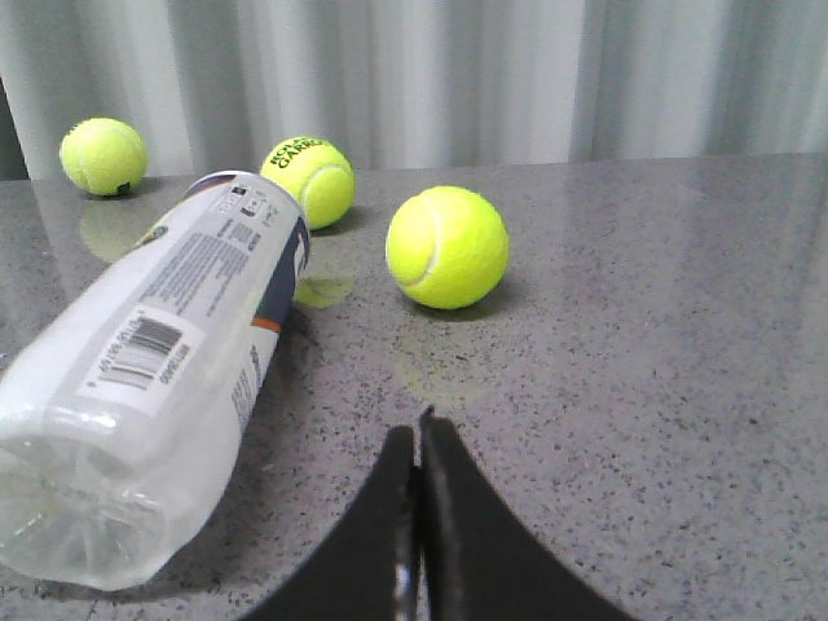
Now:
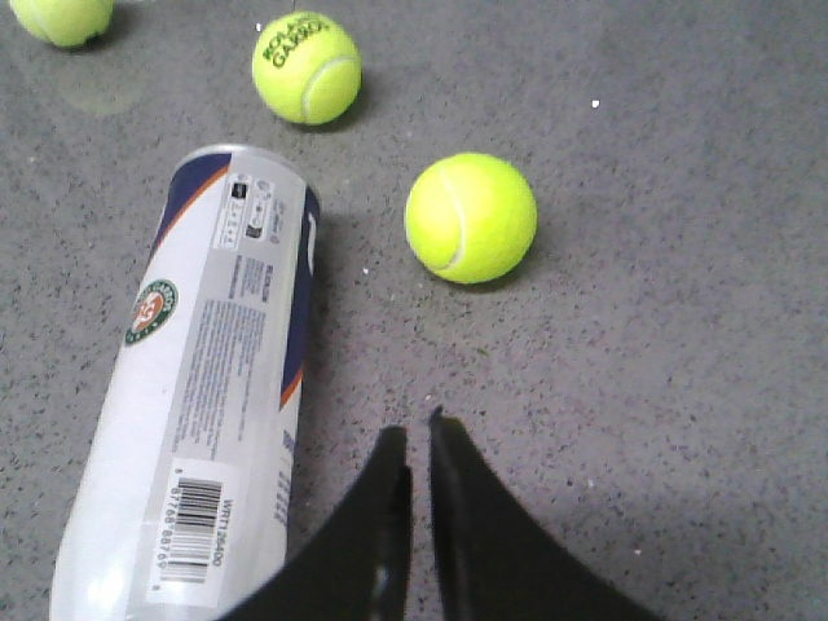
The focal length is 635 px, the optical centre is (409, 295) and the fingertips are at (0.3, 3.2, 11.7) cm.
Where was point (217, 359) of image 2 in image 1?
[198, 262]
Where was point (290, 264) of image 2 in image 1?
[277, 244]
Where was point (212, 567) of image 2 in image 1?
[158, 382]
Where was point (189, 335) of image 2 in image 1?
[173, 247]
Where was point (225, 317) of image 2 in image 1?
[211, 244]
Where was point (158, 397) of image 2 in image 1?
[134, 274]
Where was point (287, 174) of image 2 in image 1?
[283, 198]
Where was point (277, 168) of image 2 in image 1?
[275, 191]
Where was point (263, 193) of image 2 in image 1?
[259, 197]
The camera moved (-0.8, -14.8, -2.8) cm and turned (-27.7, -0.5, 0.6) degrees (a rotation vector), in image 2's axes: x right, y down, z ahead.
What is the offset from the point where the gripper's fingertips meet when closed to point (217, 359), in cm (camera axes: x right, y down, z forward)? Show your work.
Same point in image 1: (198, 262)
Lens distortion: small
Without the rotation = (198, 262) rotated by (27.7, 0.5, -0.6) degrees = (169, -78)
Shift in y = -78 − 359 = -437 px
Pixels from centre = -78 − 295 = -373 px
Depth = (focal length × move down − pixels from centre × move ahead) / shift = (635 × (-14.8) − (-373) × (-2.8)) / (-437) = (-9398 − 1044.4) / (-437) = -10442.4 / (-437) = 23.9 cm
Right of the camera = (x − centre x) × depth / focal length = (217 − 409) × 23.9 / 635 = -7.2 cm
Down from the camera = (y − centre y) × depth / focal length = (359 − 295) × 23.9 / 635 = 2.4 cm
From the fingertips = (right, down, depth) − fingertips = (-7.2, 2.4, 23.9) − (0.3, 3.2, 11.7) = (-7.5, -0.8, 12.2) cm
Would closing now pinch that exact spot? no
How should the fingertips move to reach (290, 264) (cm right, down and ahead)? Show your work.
Same point in image 1: (277, 244)
Lens distortion: small
Without the rotation = (277, 244) rotated by (27.7, 0.5, -0.6) degrees = (257, -104)
Shift in y = -104 − 264 = -368 px
Pixels from centre = -104 − 295 = -399 px
Depth = (focal length × move down − pixels from centre × move ahead) / shift = (635 × (-14.8) − (-399) × (-2.8)) / (-368) = (-9398 − 1117.2) / (-368) = -10515.2 / (-368) = 28.6 cm
Right of the camera = (x − centre x) × depth / focal length = (290 − 409) × 28.6 / 635 = -5.4 cm
Down from the camera = (y − centre y) × depth / focal length = (264 − 295) × 28.6 / 635 = -1.4 cm
From the fingertips = (right, down, depth) − fingertips = (-5.4, -1.4, 28.6) − (0.3, 3.2, 11.7) = (-5.7, -4.6, 16.9) cm
Would closing now pinch that exact spot? no
